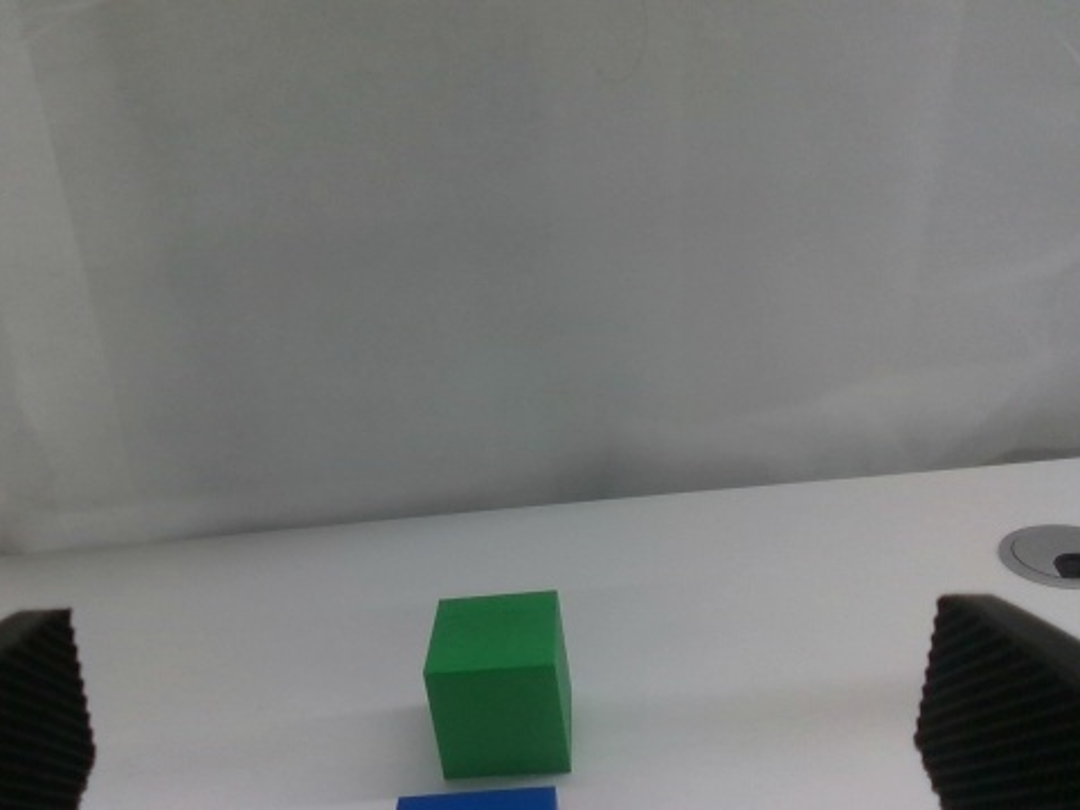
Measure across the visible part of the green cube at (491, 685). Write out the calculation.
True size ≈ 5.2 cm
Edges: (427, 691), (568, 680)
Size in the image = √((568 − 427)² + (691 − 680)²) = 141 px
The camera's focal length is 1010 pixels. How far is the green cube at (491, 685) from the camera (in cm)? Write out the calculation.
Depth = focal length × true size ÷ size in the image = 1010 × 5.2 ÷ 141 = 37.2 cm
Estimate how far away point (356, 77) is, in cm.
52.5
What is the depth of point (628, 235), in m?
0.557
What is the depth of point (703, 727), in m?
0.405
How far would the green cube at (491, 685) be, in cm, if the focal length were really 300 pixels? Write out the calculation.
Depth = focal length × true size ÷ size in the image = 300 × 5.2 ÷ 141 = 11.1 cm
